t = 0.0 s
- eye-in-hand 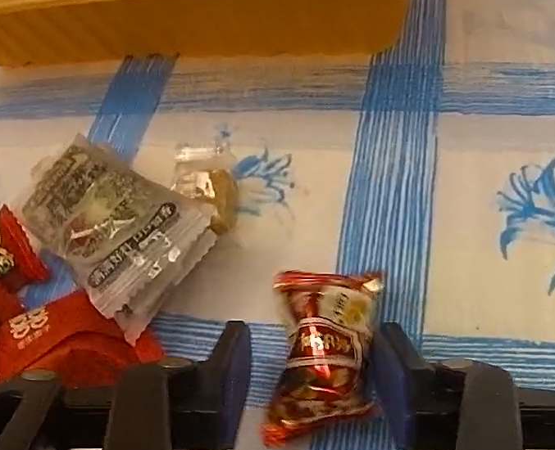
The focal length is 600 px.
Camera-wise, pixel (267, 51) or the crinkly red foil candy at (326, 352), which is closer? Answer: The crinkly red foil candy at (326, 352)
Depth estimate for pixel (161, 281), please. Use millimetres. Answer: 181 millimetres
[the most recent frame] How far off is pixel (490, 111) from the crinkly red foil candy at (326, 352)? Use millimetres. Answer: 109 millimetres
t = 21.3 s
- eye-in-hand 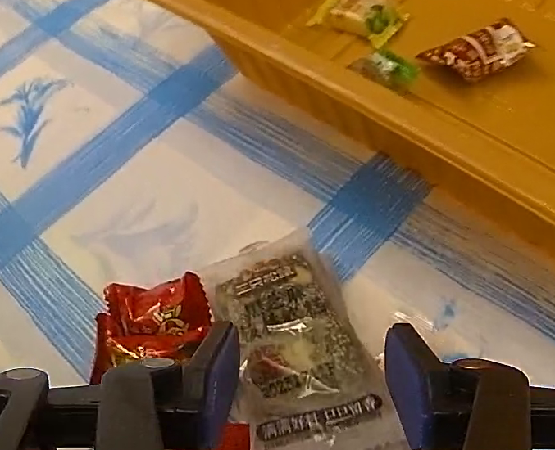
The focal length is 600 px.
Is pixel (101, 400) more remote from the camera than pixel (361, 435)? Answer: No
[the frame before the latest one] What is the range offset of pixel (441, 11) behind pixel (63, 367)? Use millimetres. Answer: 67 millimetres
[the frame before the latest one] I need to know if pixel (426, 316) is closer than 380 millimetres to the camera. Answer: Yes
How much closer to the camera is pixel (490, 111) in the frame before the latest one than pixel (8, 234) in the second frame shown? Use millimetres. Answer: 48 millimetres
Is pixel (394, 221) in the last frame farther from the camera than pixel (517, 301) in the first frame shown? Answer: Yes
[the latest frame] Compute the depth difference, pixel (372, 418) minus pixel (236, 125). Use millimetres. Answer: -112 millimetres
